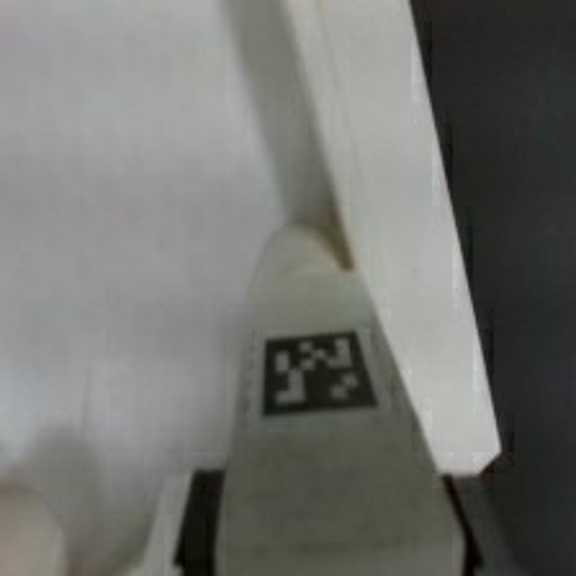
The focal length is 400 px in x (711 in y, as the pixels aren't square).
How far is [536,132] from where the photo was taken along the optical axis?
139 millimetres

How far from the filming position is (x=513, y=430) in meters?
0.160

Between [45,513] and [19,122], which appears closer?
[19,122]

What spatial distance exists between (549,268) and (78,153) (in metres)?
0.163

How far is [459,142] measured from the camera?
13.8 cm

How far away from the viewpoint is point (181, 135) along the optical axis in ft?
0.424

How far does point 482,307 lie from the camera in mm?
149

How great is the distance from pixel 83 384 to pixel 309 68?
0.329ft

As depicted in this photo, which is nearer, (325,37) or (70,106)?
(325,37)

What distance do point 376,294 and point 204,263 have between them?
58mm

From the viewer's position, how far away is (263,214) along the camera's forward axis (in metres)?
0.135

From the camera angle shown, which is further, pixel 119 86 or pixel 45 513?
pixel 45 513

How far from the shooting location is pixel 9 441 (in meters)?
0.144

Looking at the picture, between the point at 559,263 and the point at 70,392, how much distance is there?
17.6cm

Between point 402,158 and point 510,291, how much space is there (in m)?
0.068

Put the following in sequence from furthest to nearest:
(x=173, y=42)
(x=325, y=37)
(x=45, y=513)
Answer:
(x=45, y=513), (x=173, y=42), (x=325, y=37)

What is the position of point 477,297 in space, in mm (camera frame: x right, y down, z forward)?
(67, 3, 148)

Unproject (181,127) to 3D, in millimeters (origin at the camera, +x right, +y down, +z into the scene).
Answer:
(-35, -28, 129)

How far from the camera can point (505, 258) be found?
146mm

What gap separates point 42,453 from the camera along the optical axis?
146 mm

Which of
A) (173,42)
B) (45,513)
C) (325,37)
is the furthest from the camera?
(45,513)

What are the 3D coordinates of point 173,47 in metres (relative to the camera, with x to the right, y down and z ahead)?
(-0.036, -0.041, 0.124)
